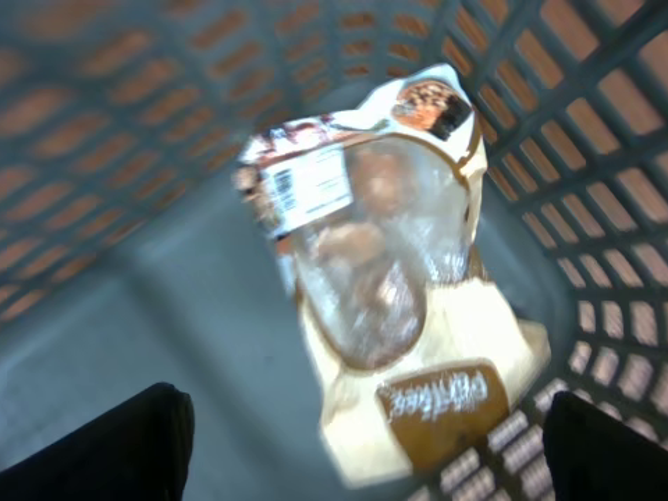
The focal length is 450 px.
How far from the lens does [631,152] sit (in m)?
0.17

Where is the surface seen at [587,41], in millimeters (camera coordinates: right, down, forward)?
(91, -75, 155)

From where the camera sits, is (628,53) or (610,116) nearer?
(628,53)

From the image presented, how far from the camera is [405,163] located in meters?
0.25

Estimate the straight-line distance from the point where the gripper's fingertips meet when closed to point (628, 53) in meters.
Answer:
0.15

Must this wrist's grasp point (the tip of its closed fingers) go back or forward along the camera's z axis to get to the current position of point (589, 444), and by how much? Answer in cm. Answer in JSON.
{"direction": "back", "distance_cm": 1.9}

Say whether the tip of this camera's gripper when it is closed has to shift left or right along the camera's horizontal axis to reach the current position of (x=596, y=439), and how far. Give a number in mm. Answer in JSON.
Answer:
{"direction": "right", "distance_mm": 39}

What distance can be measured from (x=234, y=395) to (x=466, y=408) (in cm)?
14.5

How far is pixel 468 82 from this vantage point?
0.23 meters

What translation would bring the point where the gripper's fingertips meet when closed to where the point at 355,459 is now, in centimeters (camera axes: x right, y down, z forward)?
(0.7, 8.9, 17.0)

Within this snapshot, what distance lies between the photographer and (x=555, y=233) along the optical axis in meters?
0.25

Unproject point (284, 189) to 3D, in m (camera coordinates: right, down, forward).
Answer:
(-0.028, -0.035, 0.262)

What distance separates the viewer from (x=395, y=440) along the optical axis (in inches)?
10.10

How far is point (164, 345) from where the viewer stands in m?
0.30

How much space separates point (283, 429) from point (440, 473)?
0.10 metres

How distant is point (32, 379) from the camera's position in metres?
0.30

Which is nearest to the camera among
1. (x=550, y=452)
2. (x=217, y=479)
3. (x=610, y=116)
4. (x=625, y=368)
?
(x=550, y=452)

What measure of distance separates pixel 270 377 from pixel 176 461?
0.660 ft

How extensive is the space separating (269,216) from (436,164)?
10.2 centimetres

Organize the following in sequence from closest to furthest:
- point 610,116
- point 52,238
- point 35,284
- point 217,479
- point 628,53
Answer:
point 628,53
point 610,116
point 52,238
point 35,284
point 217,479

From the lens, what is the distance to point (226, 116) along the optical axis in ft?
0.79

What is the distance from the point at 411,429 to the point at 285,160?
0.17 metres

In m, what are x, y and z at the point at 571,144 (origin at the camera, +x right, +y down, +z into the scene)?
(0.106, -0.048, 0.194)

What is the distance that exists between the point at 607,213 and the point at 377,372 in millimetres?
142

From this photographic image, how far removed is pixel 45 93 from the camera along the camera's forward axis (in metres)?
0.16

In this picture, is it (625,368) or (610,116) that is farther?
(625,368)
